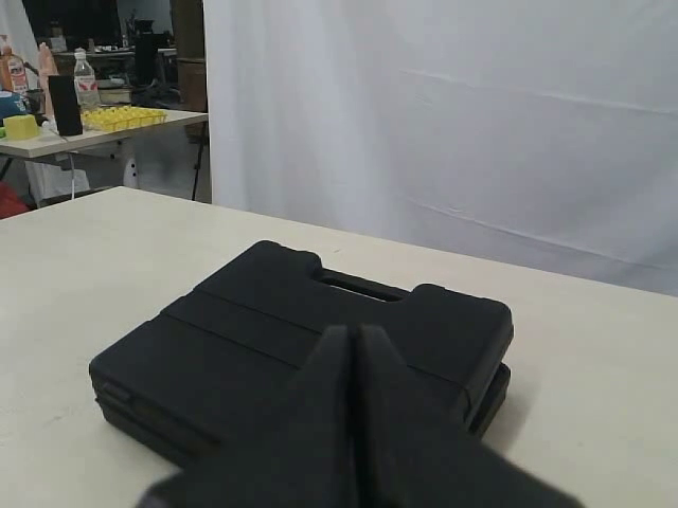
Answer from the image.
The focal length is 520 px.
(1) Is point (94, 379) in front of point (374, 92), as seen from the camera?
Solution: Yes.
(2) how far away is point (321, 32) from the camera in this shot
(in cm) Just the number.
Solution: 114.5
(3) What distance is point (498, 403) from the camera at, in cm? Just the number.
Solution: 42.4
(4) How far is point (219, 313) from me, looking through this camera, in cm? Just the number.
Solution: 44.6
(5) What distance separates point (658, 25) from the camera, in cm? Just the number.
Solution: 84.7
